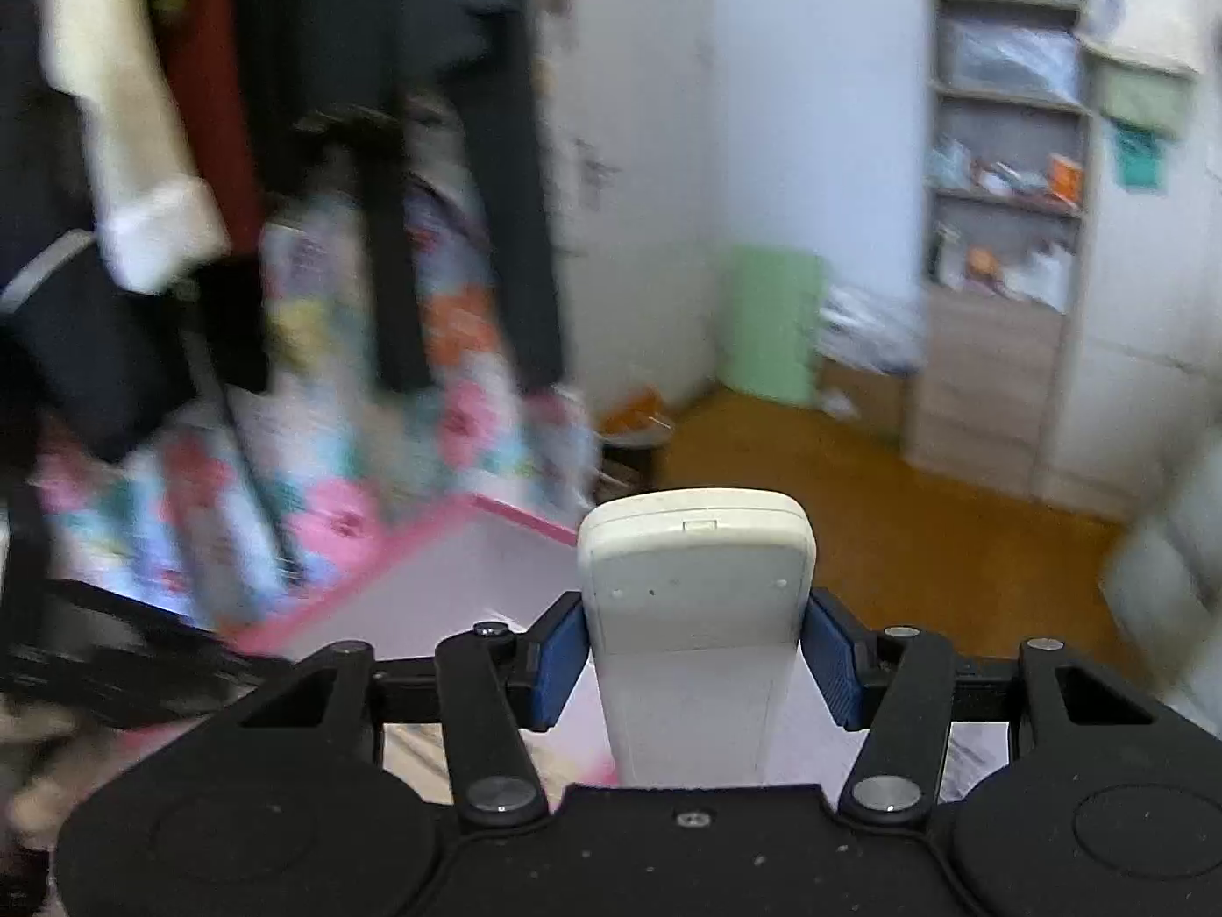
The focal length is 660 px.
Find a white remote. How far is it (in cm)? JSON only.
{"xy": [698, 613], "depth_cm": 12.3}
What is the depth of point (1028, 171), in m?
1.678
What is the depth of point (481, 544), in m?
0.436
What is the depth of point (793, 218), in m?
2.261
